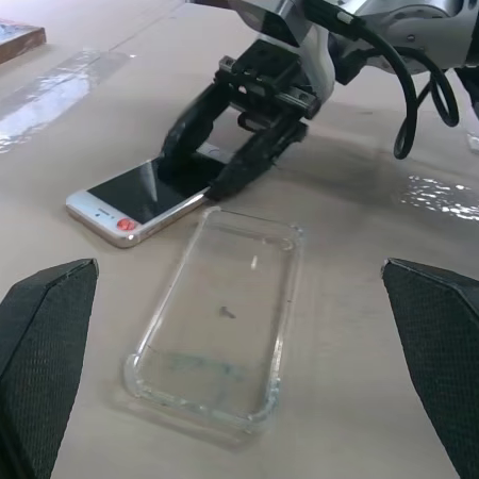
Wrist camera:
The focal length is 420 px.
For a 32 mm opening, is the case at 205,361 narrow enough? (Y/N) N
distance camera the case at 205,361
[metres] 0.173 m
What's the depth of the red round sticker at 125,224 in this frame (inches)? 8.9 in
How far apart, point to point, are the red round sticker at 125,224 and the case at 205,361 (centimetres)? 9.2 cm
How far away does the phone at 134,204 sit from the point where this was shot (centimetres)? 24.3 cm
